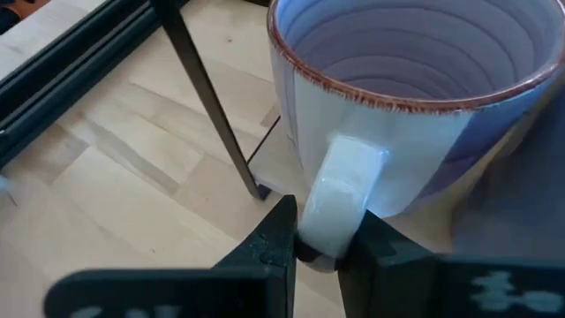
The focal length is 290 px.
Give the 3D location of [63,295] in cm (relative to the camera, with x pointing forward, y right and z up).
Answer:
(3.6, -2.8, -1.7)

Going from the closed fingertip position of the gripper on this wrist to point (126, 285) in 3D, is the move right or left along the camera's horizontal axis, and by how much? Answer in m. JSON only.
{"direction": "left", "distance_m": 0.030}

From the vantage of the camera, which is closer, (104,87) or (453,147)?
(453,147)

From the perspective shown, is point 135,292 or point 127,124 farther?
point 127,124

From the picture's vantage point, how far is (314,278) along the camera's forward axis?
0.625ft

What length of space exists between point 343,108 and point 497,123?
0.139 ft

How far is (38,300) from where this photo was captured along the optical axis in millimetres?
202

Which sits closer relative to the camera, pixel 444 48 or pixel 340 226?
pixel 340 226

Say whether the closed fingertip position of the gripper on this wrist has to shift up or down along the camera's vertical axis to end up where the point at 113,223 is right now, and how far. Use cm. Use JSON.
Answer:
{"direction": "down", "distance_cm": 3.1}

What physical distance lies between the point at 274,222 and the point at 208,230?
0.148 m

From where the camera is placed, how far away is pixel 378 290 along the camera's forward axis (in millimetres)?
63

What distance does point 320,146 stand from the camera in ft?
0.307

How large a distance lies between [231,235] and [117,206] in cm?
9.9

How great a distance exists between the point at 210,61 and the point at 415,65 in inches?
8.66

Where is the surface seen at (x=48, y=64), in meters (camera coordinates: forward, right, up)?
(0.301, -0.245, 0.101)

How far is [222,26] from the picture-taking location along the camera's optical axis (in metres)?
0.322

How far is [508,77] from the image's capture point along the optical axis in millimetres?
103

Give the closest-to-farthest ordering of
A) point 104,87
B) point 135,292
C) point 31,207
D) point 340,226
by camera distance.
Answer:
1. point 135,292
2. point 340,226
3. point 31,207
4. point 104,87

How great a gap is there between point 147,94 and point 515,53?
0.286 meters

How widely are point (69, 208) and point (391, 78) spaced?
0.260m

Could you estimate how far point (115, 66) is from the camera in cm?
30.9

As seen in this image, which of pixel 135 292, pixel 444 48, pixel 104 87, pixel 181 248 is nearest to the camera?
pixel 135 292

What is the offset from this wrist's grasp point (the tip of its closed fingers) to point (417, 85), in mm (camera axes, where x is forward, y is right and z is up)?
(27, 54, 54)

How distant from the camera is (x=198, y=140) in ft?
0.830

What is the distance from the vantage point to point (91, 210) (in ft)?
0.759

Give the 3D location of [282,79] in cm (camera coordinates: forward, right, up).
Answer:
(9.2, 0.0, 2.5)

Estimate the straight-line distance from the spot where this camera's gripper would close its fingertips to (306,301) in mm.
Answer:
105
